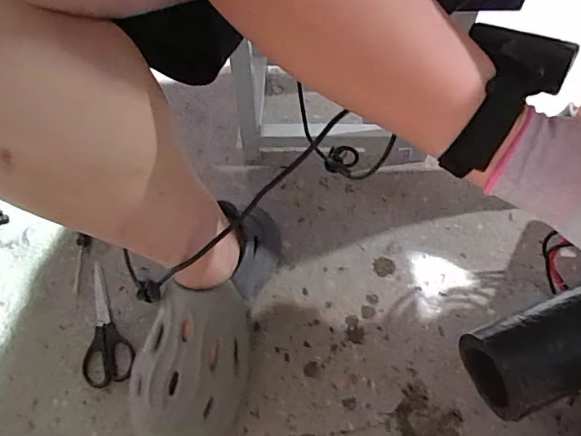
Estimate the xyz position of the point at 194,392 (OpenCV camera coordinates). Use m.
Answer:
(-0.098, 0.178, 0.497)

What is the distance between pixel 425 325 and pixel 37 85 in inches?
19.44

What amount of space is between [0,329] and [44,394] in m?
0.10

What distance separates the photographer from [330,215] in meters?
0.69

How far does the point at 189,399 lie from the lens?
49.6 centimetres

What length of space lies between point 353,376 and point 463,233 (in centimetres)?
25.2

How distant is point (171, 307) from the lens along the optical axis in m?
0.52

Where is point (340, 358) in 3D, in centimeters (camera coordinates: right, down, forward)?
(6.0, 16.7, 57.8)

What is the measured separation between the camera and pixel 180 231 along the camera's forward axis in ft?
1.41

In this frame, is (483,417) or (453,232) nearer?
(483,417)

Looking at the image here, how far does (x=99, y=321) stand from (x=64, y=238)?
0.13 m

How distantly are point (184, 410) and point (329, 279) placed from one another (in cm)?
24.1

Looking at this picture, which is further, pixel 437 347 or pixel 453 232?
pixel 453 232

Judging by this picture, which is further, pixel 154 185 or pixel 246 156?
pixel 246 156

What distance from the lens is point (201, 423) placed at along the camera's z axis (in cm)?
49.2

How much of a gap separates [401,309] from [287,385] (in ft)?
0.56

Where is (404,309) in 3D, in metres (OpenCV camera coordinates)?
(0.144, 0.116, 0.612)

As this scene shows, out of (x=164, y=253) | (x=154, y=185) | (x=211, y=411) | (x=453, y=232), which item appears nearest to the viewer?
(x=154, y=185)

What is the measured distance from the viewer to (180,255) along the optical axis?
45.9 centimetres

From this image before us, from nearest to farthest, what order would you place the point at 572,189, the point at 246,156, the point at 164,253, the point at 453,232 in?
the point at 572,189
the point at 164,253
the point at 453,232
the point at 246,156

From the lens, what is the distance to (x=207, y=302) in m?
0.51

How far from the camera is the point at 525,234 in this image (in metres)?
0.66

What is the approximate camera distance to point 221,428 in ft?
1.66
